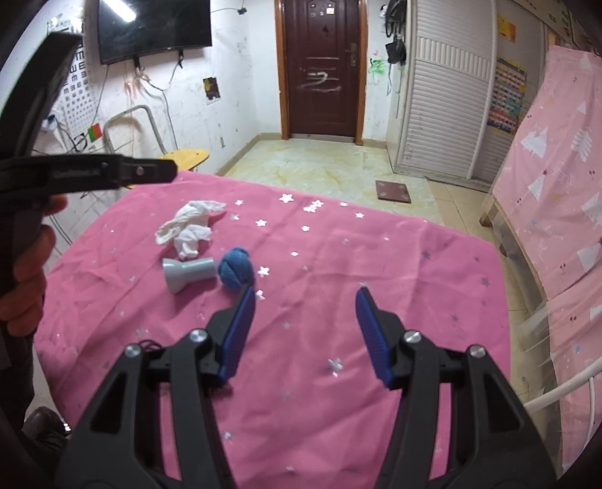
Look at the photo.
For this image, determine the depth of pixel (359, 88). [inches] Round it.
Around 76 inches.
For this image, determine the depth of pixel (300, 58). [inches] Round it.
Around 73 inches.
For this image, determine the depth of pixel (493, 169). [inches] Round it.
Around 62 inches.
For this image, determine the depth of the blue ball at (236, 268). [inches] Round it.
Around 7 inches.
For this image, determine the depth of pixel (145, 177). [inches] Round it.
Around 5 inches.
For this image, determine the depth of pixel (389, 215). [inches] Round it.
Around 10 inches.
